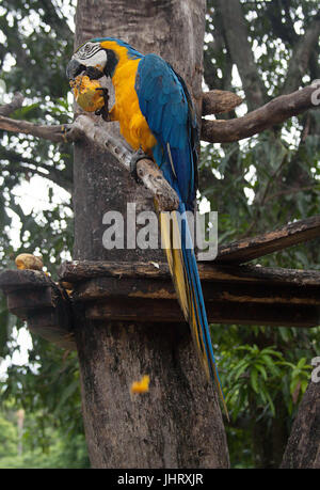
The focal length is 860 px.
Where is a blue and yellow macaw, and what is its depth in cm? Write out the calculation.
Pixel: (166, 143)
Opposite edges: (122, 41), (224, 406)
Size in the image = √((224 - 122)² + (406 - 41)²) = 379 px
Physical size ≈ 77.5 cm
Depth = focal length × physical size / size in the image = 860 × 77.5 / 379 = 175.9 cm
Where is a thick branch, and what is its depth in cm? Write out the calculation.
Pixel: (125, 159)
Opposite edges: (78, 116), (178, 204)
Size in the image = √((178 - 78)² + (204 - 116)²) = 133 px
Physical size ≈ 25.6 cm
Depth = focal length × physical size / size in the image = 860 × 25.6 / 133 = 165.5 cm
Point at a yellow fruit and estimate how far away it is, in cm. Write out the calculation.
Pixel: (88, 93)
Opposite edges: (76, 77), (97, 109)
Size in the image = √((97 - 76)² + (109 - 77)²) = 38 px
Physical size ≈ 8.0 cm
Depth = focal length × physical size / size in the image = 860 × 8.0 / 38 = 181.1 cm
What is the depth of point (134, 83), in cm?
175.6
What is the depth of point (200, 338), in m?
1.594
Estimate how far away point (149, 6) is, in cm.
204.6
